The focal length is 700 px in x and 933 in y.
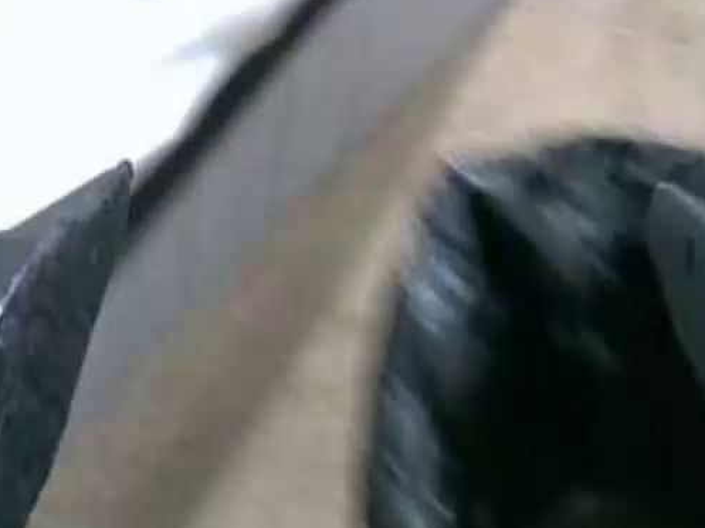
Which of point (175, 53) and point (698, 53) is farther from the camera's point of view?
point (698, 53)

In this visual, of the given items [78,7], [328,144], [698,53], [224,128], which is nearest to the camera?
[78,7]

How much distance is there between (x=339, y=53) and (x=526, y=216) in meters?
0.338

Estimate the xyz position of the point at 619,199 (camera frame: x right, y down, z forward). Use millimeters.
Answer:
(113, -21, 298)

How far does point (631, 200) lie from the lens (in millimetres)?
299

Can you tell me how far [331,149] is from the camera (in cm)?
66.4

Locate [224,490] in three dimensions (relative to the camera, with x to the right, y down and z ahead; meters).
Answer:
(-0.097, 0.127, 0.530)

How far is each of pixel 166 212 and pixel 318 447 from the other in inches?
7.19

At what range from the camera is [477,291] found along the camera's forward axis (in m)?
0.275

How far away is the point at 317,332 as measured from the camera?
0.607 m

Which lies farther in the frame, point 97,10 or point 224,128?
point 224,128

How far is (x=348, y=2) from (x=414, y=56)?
0.172 meters

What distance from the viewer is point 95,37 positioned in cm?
21.5

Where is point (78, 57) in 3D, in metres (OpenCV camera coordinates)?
(-0.086, -0.048, 0.212)

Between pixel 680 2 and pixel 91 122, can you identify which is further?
pixel 680 2

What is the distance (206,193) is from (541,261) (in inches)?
11.95

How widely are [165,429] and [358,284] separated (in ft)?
0.635

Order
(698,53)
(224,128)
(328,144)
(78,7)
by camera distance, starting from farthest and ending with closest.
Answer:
1. (698,53)
2. (328,144)
3. (224,128)
4. (78,7)

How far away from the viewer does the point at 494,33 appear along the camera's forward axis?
2.742 feet

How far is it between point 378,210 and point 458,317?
1.382 ft

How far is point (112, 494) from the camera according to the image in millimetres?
521

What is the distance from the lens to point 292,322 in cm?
61.1

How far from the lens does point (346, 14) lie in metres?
0.566
